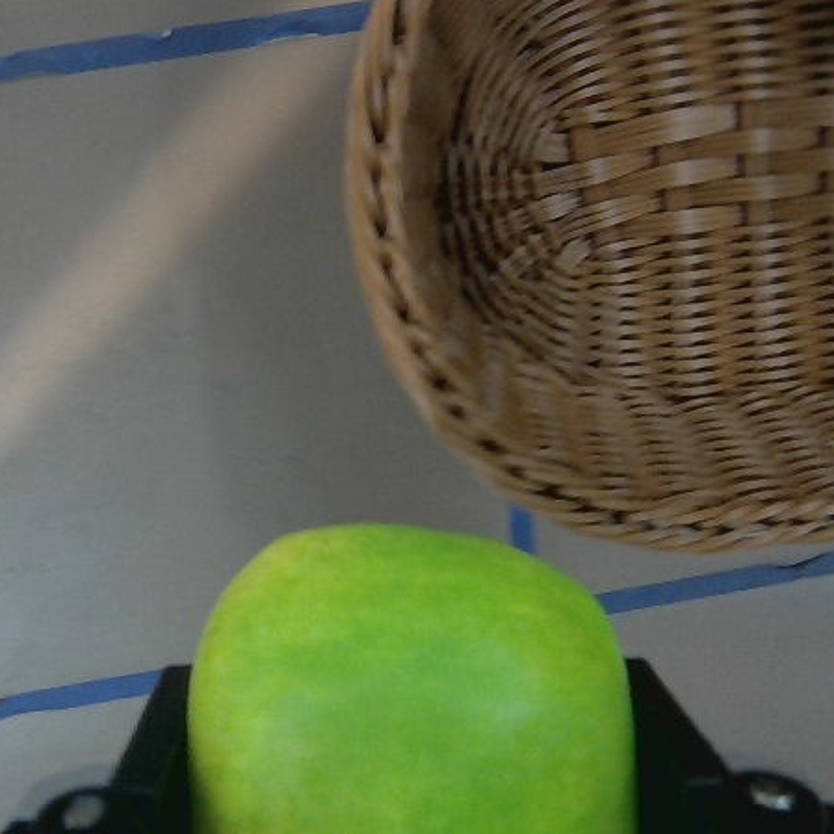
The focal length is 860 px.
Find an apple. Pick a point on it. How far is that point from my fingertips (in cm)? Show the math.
Where the fingertips would meet: pixel (399, 699), depth ≈ 16.0 cm
Apple: pixel (400, 680), depth ≈ 12.5 cm
Ahead = object depth - fingertip depth = 12.5 - 16.0 = -3.5 cm
Right of the fingertips ≈ -0.3 cm
Down from the fingertips ≈ -1.5 cm
Distance = √(ahead² + right² + down²) = √((-3.5)² + (-0.3)² + (-1.5)²) = 3.8 cm
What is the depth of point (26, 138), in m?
0.302
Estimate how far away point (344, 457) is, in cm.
33.3
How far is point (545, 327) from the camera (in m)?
0.324
